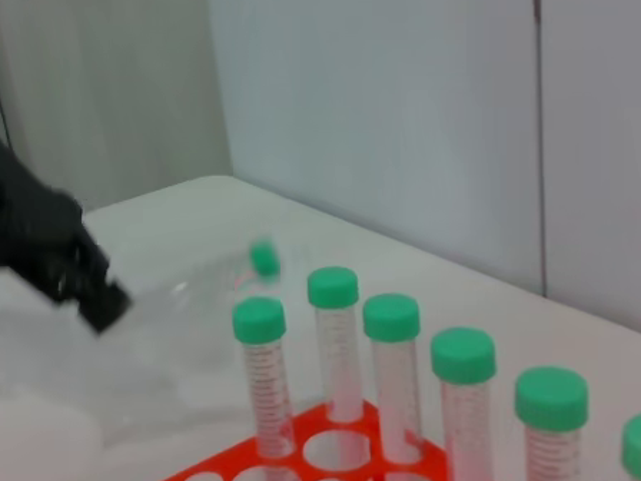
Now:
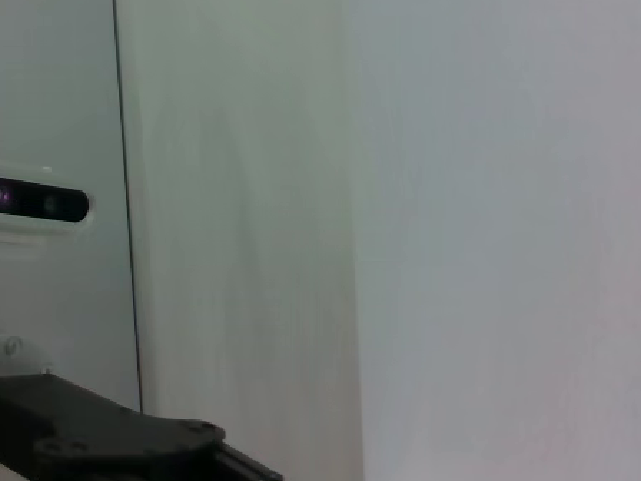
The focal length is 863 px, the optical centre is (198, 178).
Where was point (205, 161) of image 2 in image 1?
out of view
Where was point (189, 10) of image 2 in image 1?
out of view
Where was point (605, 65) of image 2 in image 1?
out of view
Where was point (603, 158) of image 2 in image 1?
out of view
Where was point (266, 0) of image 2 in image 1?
out of view
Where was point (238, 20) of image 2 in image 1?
out of view
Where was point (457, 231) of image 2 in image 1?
out of view
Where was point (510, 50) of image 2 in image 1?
out of view
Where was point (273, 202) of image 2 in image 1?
out of view
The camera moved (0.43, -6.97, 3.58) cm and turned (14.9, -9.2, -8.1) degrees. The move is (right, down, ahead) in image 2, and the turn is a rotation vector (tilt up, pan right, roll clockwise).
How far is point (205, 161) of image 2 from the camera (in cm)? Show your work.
Match in image 1: out of view, so can't triangulate
Estimated depth: about 150.8 cm
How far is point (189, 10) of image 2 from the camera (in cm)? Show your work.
Match in image 1: out of view, so can't triangulate
Estimated depth: about 151.7 cm
